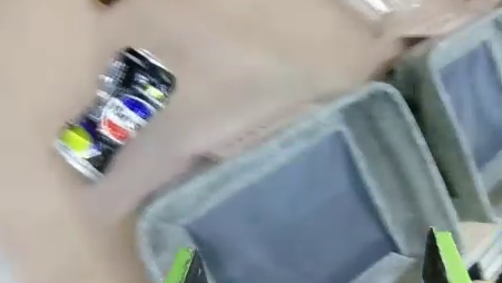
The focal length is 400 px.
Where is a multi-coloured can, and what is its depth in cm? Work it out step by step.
Pixel: (137, 86)
Opposite edges: (67, 162), (157, 61)
Apparent size = sqrt((157 - 67)^2 + (162 - 61)^2) = 135 px
Real size: about 12.2 cm
Depth = focal length * real size / apparent size = 400 * 12.2 / 135 = 36.1 cm
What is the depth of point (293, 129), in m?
0.35
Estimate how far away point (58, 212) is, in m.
0.37
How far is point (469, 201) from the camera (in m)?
0.42
